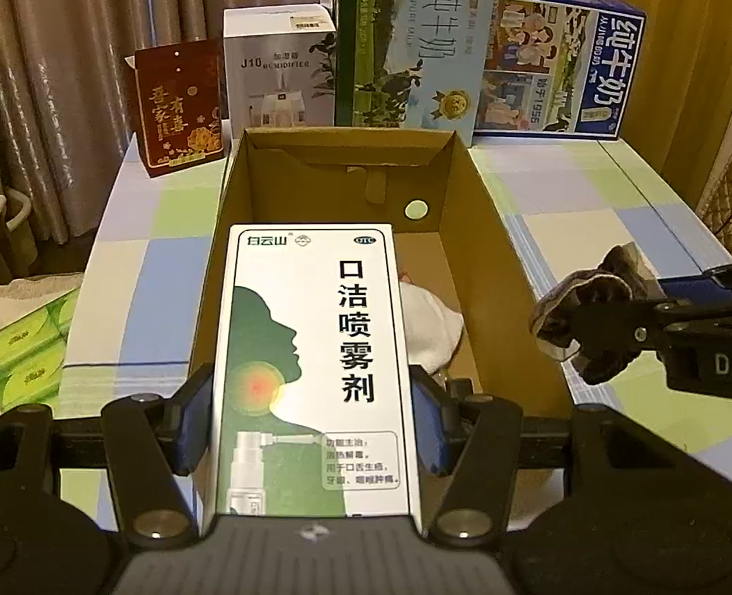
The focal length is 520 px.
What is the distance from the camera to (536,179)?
68.1 centimetres

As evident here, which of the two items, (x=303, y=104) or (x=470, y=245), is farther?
(x=303, y=104)

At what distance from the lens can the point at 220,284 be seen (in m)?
0.340

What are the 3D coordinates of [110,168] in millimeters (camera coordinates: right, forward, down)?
(-868, 1584, -433)

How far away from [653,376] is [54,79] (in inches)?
64.91

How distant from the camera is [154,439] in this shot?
0.275ft

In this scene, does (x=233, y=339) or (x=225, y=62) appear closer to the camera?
(x=233, y=339)

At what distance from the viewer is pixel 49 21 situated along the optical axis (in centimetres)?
115.6

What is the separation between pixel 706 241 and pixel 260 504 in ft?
2.326

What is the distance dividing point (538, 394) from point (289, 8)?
21.92 inches

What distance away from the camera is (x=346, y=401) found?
137 millimetres

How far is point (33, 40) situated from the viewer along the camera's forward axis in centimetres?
115.6

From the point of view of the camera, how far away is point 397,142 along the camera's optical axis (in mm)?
489

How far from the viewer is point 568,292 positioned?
200 millimetres

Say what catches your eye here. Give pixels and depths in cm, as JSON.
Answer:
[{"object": "white humidifier box", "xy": [279, 68], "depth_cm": 57.1}, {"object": "open cardboard box", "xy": [495, 252], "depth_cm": 39.9}, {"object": "red box", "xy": [181, 113], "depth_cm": 58.6}, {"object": "dark crumpled cloth", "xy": [601, 364], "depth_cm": 19.6}, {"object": "white cloth", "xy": [435, 326], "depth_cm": 43.6}]

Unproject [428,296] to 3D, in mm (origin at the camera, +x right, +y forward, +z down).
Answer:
(53, 443, 0)

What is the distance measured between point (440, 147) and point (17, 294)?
0.782m

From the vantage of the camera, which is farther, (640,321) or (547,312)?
(547,312)
